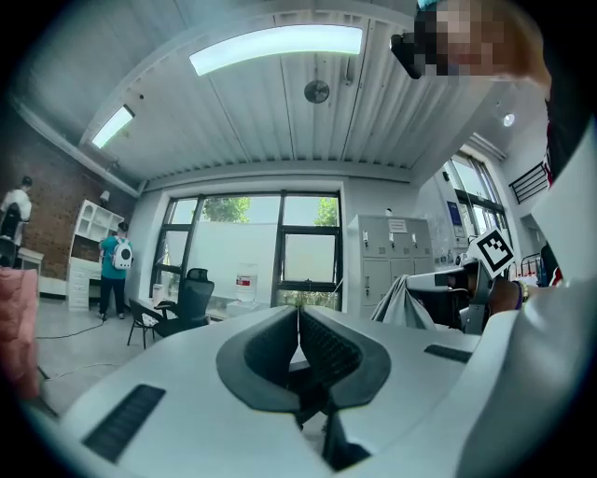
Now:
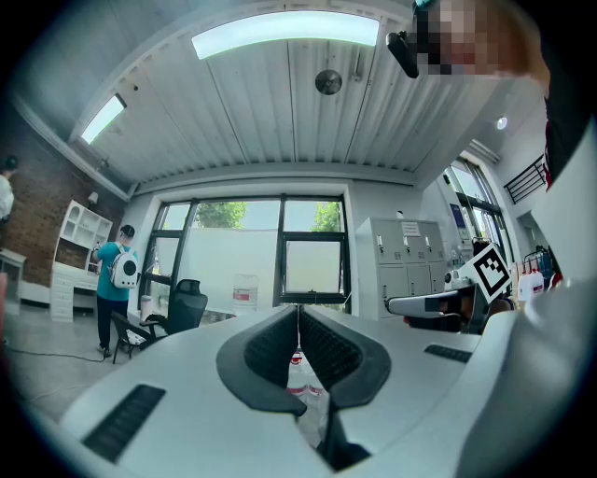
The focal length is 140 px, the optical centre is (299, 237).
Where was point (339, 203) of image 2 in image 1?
[336, 199]
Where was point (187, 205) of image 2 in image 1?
[194, 201]
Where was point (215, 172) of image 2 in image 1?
[220, 170]
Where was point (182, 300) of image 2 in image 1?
[191, 287]
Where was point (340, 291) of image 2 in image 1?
[334, 281]
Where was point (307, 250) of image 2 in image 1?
[304, 242]
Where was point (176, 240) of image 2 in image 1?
[185, 233]
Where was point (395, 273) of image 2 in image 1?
[379, 266]
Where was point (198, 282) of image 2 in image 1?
[205, 270]
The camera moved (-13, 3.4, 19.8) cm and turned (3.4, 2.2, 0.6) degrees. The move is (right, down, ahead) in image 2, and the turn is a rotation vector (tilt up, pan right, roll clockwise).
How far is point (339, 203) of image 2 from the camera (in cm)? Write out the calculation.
Same point in image 1: (336, 199)
Lens distortion: small
Corrected for the turn = (336, 199) rotated by (-3.4, -2.2, -0.6) degrees = (329, 208)
Shift in x = 329 - 339 = -10 px
Pixels from centre = 329 - 299 = 30 px
Depth = (focal length · move right - pixels from centre · move ahead) / shift = (140 · (-13) - 30 · 19.8) / (-10) = (-1820 - 594) / (-10) = -2414 / (-10) = 241.4 cm
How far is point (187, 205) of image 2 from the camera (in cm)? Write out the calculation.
Same point in image 1: (194, 201)
Lens distortion: too large to triangulate
Depth ≈ 257.1 cm
